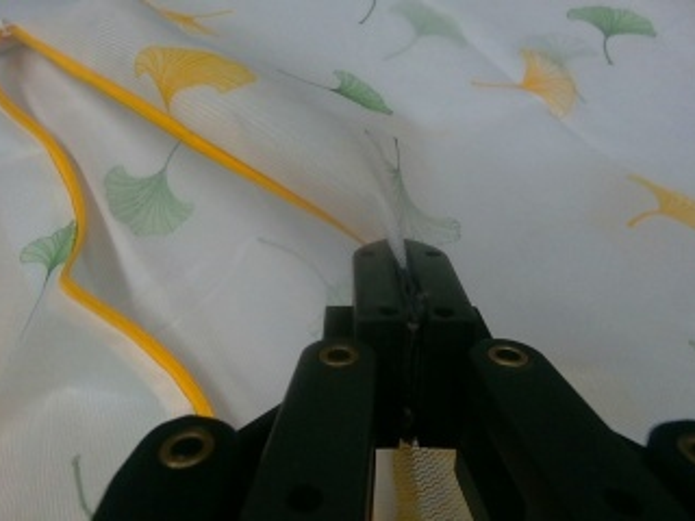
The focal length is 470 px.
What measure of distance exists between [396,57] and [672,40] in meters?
0.178

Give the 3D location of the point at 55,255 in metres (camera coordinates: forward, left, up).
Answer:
(0.208, 0.130, 0.002)

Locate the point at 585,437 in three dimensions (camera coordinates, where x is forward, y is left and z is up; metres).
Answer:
(0.056, -0.029, -0.021)

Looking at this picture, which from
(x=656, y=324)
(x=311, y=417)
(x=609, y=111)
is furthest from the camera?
(x=609, y=111)

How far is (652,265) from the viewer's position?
0.213 meters

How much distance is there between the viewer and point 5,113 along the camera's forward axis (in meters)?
0.244

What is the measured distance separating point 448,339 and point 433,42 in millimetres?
254

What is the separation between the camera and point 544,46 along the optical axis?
0.938 ft

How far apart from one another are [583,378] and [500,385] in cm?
14.2

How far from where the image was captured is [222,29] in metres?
0.285

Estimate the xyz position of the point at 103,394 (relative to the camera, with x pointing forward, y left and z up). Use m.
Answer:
(0.178, 0.093, -0.051)

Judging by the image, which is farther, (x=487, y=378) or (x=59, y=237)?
(x=59, y=237)

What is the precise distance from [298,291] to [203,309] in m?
0.040

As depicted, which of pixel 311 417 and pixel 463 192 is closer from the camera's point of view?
pixel 311 417

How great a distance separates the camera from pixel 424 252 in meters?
0.106

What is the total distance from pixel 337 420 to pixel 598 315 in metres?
0.176

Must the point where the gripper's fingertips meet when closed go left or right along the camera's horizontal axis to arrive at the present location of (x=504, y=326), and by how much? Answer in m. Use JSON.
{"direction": "right", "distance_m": 0.057}

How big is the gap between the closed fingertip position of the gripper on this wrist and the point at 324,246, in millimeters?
94

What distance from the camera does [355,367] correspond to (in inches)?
2.80

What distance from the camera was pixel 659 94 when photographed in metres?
0.269

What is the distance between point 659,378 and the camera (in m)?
0.187

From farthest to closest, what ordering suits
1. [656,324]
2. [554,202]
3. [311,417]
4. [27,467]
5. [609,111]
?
1. [609,111]
2. [554,202]
3. [656,324]
4. [27,467]
5. [311,417]

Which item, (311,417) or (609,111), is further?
(609,111)

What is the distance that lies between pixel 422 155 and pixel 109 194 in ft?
0.503

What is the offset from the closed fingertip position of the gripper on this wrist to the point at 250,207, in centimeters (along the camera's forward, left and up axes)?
(10.1, 5.3, 3.3)

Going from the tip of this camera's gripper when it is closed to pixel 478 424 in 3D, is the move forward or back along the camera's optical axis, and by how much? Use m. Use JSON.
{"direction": "back", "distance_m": 0.042}

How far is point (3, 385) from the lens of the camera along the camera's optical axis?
18.4cm
